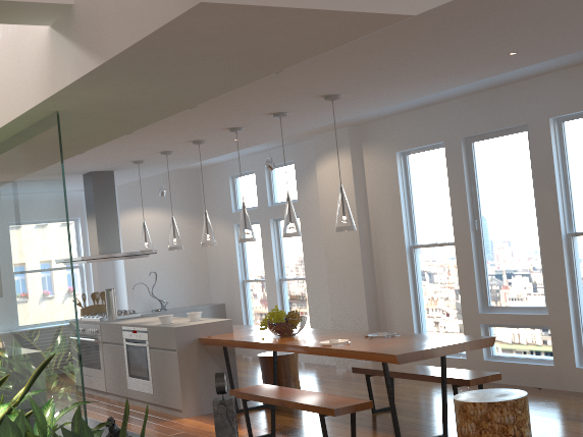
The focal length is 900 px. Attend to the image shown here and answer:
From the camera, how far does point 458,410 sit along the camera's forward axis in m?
5.71

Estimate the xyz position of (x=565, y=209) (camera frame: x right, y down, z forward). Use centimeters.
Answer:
(233, -8, 776)

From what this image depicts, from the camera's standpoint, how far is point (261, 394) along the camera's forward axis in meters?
6.73

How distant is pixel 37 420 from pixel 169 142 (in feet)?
14.5

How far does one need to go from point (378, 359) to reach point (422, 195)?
360 cm

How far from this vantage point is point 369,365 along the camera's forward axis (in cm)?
774

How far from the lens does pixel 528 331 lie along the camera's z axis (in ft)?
27.0

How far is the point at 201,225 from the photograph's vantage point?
13.3 meters

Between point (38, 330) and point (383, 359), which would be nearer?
point (38, 330)

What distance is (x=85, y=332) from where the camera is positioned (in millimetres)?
10239

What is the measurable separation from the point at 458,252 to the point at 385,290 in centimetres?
124

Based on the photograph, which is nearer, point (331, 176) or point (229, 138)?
point (229, 138)

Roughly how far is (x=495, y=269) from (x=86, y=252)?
6.51m

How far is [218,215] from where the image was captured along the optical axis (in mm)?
12888

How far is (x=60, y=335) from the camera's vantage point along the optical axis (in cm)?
472

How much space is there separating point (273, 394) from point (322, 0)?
4.14 meters

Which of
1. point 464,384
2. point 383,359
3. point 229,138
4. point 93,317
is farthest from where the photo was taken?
point 93,317

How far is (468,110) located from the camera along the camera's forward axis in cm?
856

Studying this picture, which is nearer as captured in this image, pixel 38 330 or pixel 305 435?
pixel 38 330

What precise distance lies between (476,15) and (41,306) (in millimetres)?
2784

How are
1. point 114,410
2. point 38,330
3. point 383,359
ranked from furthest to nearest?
point 114,410, point 383,359, point 38,330

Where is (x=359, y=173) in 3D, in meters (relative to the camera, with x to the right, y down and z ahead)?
(0.75, -0.49, 9.98)

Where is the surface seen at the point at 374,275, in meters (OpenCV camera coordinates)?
(0.91, 0.63, 9.94)
